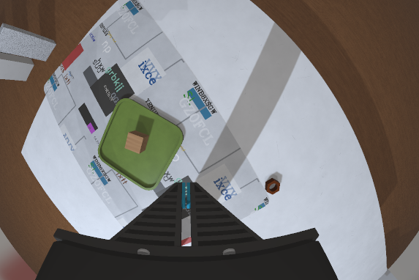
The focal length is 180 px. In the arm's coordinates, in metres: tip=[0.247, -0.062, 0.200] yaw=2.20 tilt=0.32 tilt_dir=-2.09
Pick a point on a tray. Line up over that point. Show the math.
Tray: pixel (156, 147)
Spot straight below the gripper: (202, 133)
Error right in the picture ≈ -0.104 m
Error up in the picture ≈ -0.033 m
Picture right, in the arm's axes = (cos(yaw), sin(yaw)) = (cos(2.20), sin(2.20)) = (-0.589, 0.808)
Picture up, in the arm's axes = (-sin(yaw), cos(yaw)) = (-0.808, -0.589)
Move = error right * picture right + error up * picture up = -0.104 * (-0.589, 0.808) + (-0.033) * (-0.808, -0.589) = (0.088, -0.065) m
Target = tip + move = (0.247, -0.062) + (0.088, -0.065) = (0.335, -0.127) m
Distance to move = sqrt(0.088^2 + (-0.065)^2) = 0.109 m
Lined up before moving (within 0.02 m)? 0.109 >= 0.02, so no
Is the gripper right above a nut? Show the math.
Nut: pixel (274, 187)
Spot straight below the gripper: (202, 133)
Error right in the picture ≈ 0.177 m
Error up in the picture ≈ -0.126 m
Picture right, in the arm's axes = (cos(yaw), sin(yaw)) = (cos(2.20), sin(2.20)) = (-0.589, 0.808)
Picture up, in the arm's axes = (-sin(yaw), cos(yaw)) = (-0.808, -0.589)
Move = error right * picture right + error up * picture up = 0.177 * (-0.589, 0.808) + (-0.126) * (-0.808, -0.589) = (-0.002, 0.217) m
Target = tip + move = (0.247, -0.062) + (-0.002, 0.217) = (0.245, 0.155) m
Distance to move = sqrt((-0.002)^2 + 0.217^2) = 0.217 m
Lined up (within 0.02 m)? 0.217 >= 0.02, so no
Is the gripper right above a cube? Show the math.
Cube: pixel (136, 141)
Spot straight below the gripper: (202, 133)
Error right in the picture ≈ -0.137 m
Error up in the picture ≈ -0.014 m
Picture right, in the arm's axes = (cos(yaw), sin(yaw)) = (cos(2.20), sin(2.20)) = (-0.589, 0.808)
Picture up, in the arm's axes = (-sin(yaw), cos(yaw)) = (-0.808, -0.589)
Move = error right * picture right + error up * picture up = -0.137 * (-0.589, 0.808) + (-0.014) * (-0.808, -0.589) = (0.092, -0.102) m
Target = tip + move = (0.247, -0.062) + (0.092, -0.102) = (0.339, -0.164) m
Distance to move = sqrt(0.092^2 + (-0.102)^2) = 0.137 m
Lined up (within 0.02 m)? 0.137 >= 0.02, so no
